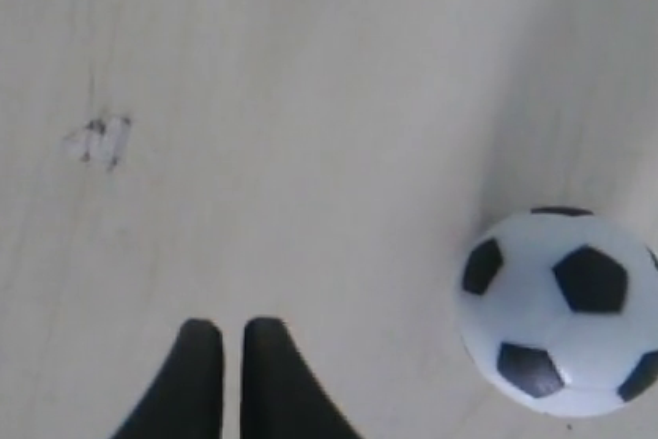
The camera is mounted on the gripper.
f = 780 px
Prompt: What lateral and vertical jog brings the TCP onto the line toward the soccer ball near x=568, y=313? Answer in a sentence.
Response: In the wrist camera view, aligning the jaws with the soccer ball near x=568, y=313 takes a move of 0.051 m to the right and 0.008 m up.

